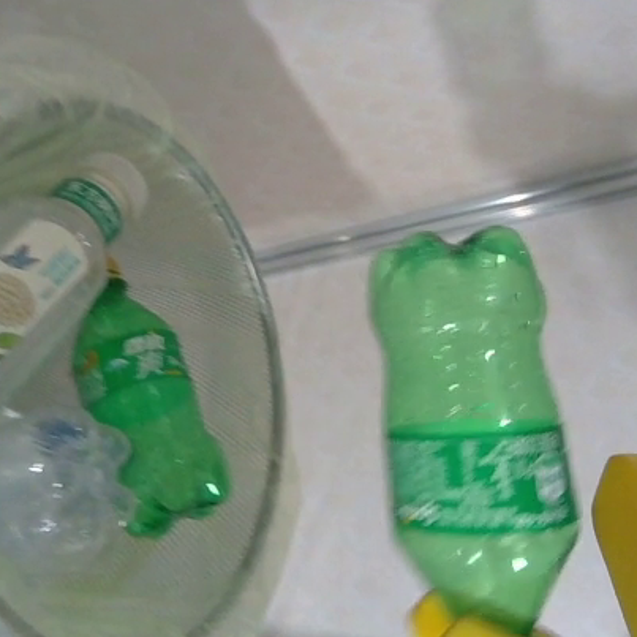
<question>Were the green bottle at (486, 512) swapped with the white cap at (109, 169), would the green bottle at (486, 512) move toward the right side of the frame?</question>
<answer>no</answer>
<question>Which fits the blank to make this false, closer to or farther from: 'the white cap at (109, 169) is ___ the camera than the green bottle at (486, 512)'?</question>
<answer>closer to</answer>
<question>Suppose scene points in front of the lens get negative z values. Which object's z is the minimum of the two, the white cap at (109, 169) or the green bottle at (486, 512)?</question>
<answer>the white cap</answer>
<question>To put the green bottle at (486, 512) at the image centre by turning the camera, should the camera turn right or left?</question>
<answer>right</answer>
